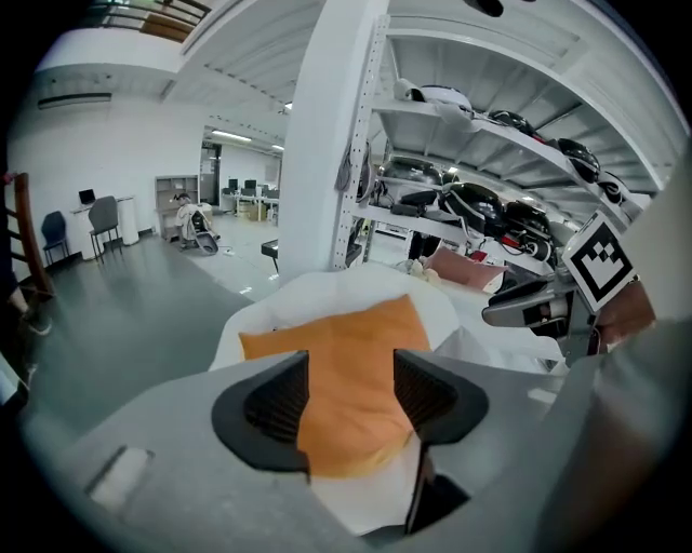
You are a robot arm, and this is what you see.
Input: distance from camera to the point at (366,259)?
Output: Maybe 49.7in.
Input: distance from camera to the point at (480,243)?
Output: Maybe 17.0in.
Input: distance from camera to the point at (220,260)?
Output: Maybe 79.9in.
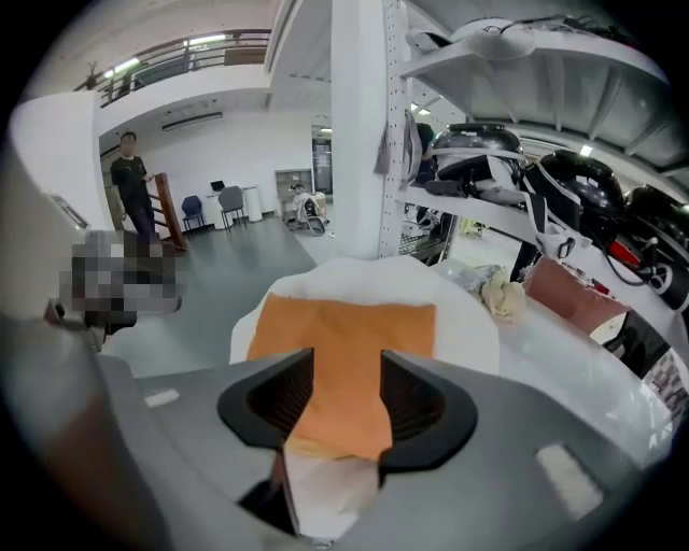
Input: distance from camera to the point at (225,245)?
Output: Maybe 82.5in.
Input: distance from camera to the point at (257,183)?
Output: Maybe 122.3in.
Input: distance from camera to the point at (198,287)?
Output: Maybe 48.9in.
